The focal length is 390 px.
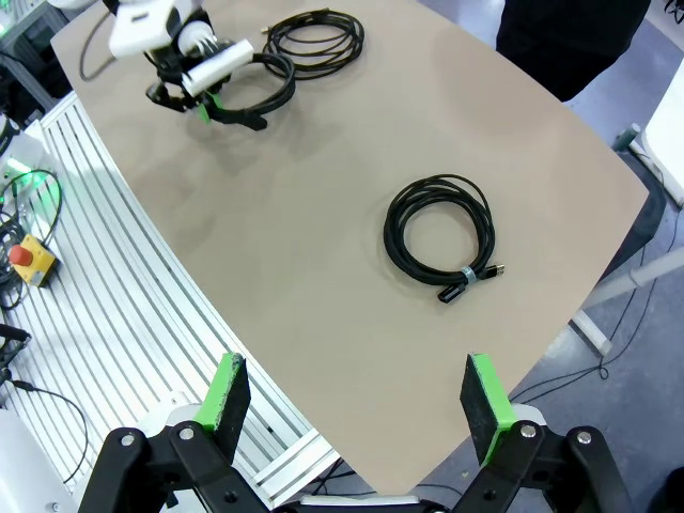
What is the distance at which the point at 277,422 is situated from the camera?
544 millimetres

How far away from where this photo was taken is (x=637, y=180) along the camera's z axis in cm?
48.3

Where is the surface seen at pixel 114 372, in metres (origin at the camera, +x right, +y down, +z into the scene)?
(-0.397, 0.184, 0.570)

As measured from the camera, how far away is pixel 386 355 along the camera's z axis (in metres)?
0.427

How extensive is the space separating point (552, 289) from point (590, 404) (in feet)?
3.714

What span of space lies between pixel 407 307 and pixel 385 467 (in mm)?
187

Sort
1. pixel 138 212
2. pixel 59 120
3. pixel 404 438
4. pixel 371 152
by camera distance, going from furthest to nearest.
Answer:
pixel 59 120 > pixel 138 212 > pixel 371 152 > pixel 404 438

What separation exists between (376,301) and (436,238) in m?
0.108

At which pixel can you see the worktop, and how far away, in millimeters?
[322,214], 477 millimeters

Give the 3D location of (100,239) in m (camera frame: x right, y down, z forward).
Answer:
(-0.468, -0.051, 0.641)

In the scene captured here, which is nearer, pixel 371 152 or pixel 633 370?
pixel 371 152

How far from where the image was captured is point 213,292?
0.454 m

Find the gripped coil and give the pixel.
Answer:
(273, 90)

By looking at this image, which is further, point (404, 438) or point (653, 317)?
point (653, 317)

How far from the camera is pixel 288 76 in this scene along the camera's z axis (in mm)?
502

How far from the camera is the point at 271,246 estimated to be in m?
0.468

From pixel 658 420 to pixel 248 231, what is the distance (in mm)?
1757

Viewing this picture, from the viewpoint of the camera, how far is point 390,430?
1.322 ft

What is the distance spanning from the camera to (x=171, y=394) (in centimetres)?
54.6
